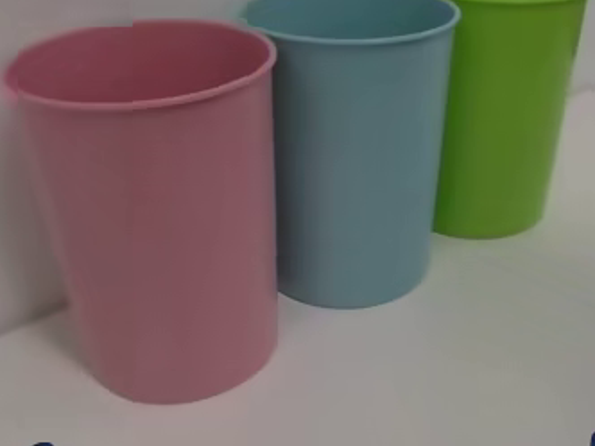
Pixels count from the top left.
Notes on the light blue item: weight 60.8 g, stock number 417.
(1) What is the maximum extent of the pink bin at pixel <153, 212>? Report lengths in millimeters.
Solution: 267
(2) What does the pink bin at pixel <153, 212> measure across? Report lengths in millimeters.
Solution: 147
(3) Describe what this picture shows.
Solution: Three round, open-topped bins in pink, light blue and lime green stand in a row on a white surface.
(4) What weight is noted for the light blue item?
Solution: Its noted weight is 60.8 g.
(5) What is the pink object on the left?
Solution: It is a round, open-topped bin.
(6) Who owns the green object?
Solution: Can't tell from the photo.
